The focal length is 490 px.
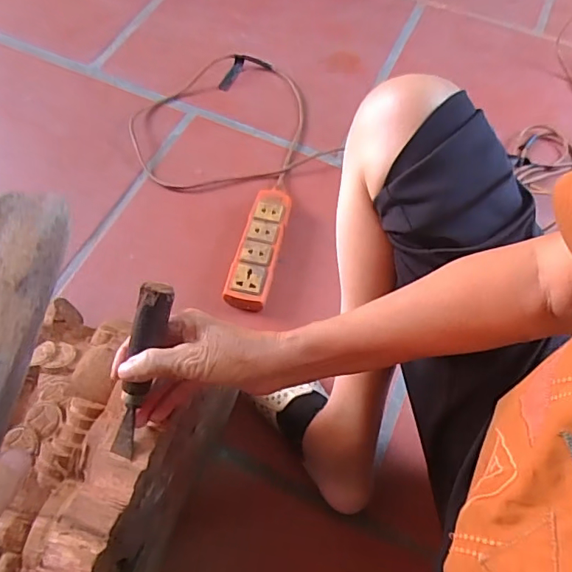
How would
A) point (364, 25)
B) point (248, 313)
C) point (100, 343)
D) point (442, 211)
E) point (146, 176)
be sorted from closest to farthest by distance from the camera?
point (442, 211), point (100, 343), point (248, 313), point (146, 176), point (364, 25)

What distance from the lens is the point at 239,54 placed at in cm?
99.1

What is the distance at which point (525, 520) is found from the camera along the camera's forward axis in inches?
11.41

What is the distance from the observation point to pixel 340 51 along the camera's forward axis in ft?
3.36

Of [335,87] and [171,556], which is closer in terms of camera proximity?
[171,556]

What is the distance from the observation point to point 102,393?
0.45 m

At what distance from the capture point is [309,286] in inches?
29.44

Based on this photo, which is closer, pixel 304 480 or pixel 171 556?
pixel 171 556

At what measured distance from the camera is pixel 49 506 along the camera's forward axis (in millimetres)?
398

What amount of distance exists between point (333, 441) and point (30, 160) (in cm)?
68.1

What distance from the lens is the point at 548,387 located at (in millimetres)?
295

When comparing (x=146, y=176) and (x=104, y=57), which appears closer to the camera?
(x=146, y=176)

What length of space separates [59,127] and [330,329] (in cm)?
72.6

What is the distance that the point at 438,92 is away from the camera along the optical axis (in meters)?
0.42

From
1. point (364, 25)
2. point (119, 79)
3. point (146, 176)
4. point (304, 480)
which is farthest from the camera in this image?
point (364, 25)

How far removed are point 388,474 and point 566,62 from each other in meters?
0.91

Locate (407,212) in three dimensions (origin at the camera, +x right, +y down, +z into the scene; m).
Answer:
(0.100, -0.060, 0.406)

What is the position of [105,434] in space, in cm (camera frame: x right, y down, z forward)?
(-15.6, 12.8, 42.3)

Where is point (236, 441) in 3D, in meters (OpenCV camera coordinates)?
(-0.062, 0.197, 0.623)

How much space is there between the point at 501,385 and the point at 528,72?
0.85 metres

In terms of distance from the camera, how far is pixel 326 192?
0.83 meters

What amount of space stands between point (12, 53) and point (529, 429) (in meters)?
1.11

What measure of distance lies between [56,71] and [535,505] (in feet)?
3.40
